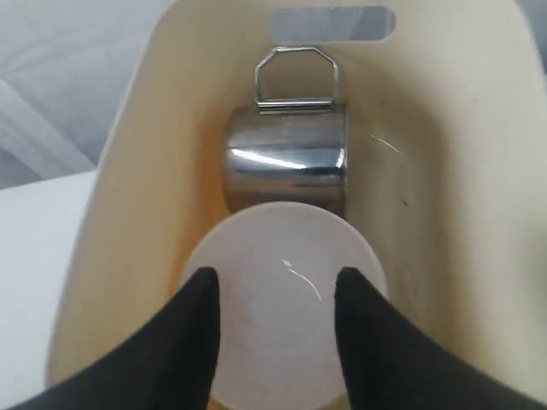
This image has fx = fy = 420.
how far away is the spot at (294, 146) from the camera in this shot
(Unit: cm) Leave out the unit. 26.6
I need to know which of the spot at (362, 389) and the spot at (427, 82) is farther from the camera. spot at (427, 82)
The spot at (532, 68): more than 8.7 cm from the lens or not? Yes
The spot at (162, 196) closer than the spot at (206, 327)? No
How far does the spot at (211, 38) lie from the point of view of this shot in cm? Leave out the unit. 25.7
